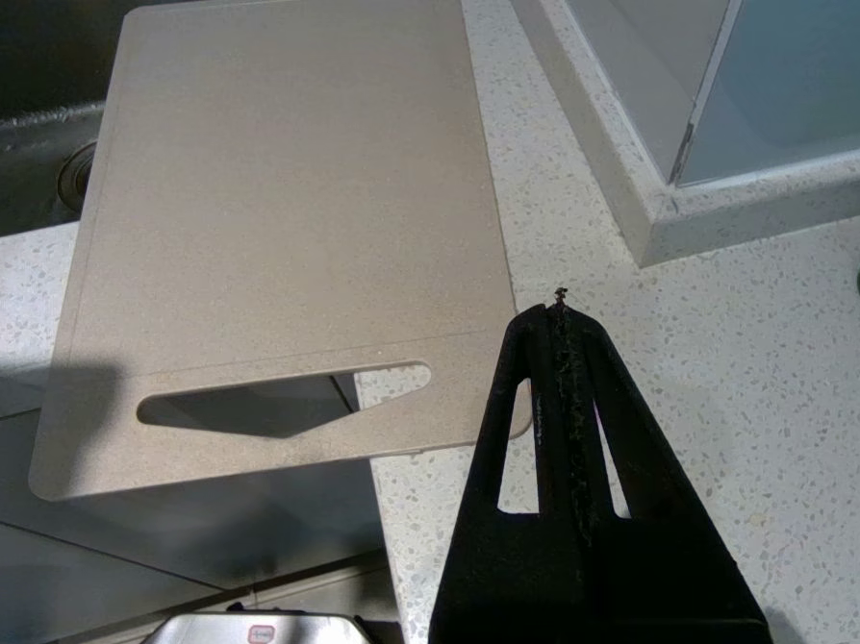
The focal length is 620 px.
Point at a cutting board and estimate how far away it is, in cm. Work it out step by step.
Pixel: (289, 256)
Edge pixels: (74, 257), (494, 201)
Size in pixels = sqrt((494 - 74)^2 + (257 - 201)^2) = 424 px
Physical size: about 24.8 cm
Distance from the camera = focal length * physical size / size in pixels = 620 * 24.8 / 424 = 36.3 cm
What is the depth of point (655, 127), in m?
0.315
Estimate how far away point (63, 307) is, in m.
0.345
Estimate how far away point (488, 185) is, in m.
0.379
